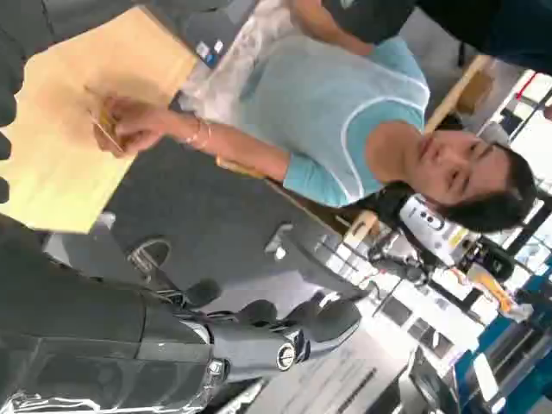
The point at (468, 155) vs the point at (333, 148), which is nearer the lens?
point at (468, 155)
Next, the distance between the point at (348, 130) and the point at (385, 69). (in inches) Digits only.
6.1
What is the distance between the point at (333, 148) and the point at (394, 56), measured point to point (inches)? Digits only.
9.7
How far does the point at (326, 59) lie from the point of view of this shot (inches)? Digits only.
33.7
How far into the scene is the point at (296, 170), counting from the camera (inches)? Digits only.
33.1
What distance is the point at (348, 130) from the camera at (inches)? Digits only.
32.6
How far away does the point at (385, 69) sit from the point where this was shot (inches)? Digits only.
32.6
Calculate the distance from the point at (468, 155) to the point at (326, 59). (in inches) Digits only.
14.7
